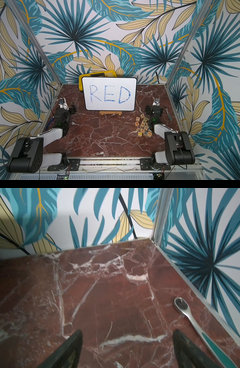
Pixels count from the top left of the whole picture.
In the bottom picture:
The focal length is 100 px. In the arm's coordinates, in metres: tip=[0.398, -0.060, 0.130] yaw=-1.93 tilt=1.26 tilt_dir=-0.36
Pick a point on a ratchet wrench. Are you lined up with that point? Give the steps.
Ratchet wrench: pixel (186, 311)
Spot straight below the gripper: (126, 358)
Error right in the image ≈ 0.129 m
Error up in the image ≈ 0.076 m
Image right, in the arm's axes = (cos(yaw), sin(yaw)) = (cos(-1.93), sin(-1.93)) = (-0.352, -0.936)
Image up, in the arm's axes = (-sin(yaw), cos(yaw)) = (0.936, -0.352)
Move = error right × image right + error up × image up = 0.129 × (-0.352, -0.936) + 0.076 × (0.936, -0.352) = (0.026, -0.147) m
Goal = tip + move = (0.398, -0.060) + (0.026, -0.147) = (0.424, -0.207) m
Distance to move = √(0.026² + (-0.147)²) = 0.149 m
Lined up (within 0.02 m)? 0.149 ≥ 0.02, so no
